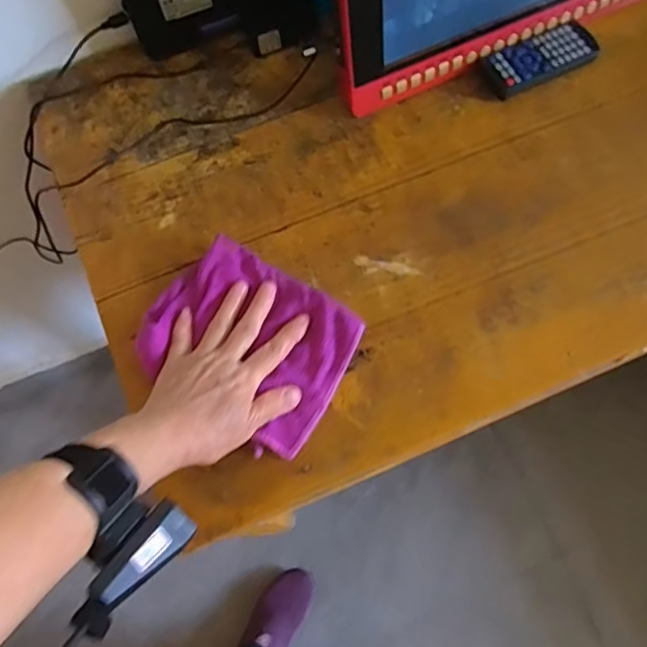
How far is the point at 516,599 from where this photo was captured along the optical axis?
106.2 centimetres

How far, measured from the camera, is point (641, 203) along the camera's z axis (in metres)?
0.520

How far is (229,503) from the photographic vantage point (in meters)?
0.447

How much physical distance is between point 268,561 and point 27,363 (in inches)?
23.81

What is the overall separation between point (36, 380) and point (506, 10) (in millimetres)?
1080

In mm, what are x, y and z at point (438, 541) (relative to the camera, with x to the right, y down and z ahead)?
(209, 396, 1059)

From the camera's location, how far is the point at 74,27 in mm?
570

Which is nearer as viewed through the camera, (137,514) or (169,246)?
(137,514)

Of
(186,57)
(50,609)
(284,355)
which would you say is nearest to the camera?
(284,355)

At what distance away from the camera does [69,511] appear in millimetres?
321

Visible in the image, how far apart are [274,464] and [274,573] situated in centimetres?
71.0

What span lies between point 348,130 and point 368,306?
0.181 metres

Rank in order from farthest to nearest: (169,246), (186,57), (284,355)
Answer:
(186,57)
(169,246)
(284,355)

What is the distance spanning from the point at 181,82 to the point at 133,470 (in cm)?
40.1

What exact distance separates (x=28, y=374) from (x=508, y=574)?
3.285ft

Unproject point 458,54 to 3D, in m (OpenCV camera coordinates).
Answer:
(0.127, -0.254, 0.549)

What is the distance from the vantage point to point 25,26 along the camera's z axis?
709 mm

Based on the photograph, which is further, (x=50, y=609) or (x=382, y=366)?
(x=50, y=609)

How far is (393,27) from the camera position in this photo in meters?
0.494

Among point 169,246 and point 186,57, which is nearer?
point 169,246

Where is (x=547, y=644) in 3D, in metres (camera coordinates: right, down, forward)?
(0.405, 0.579, 1.050)

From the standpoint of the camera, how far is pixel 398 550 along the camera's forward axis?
3.482 feet

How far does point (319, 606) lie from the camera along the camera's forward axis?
3.413 feet
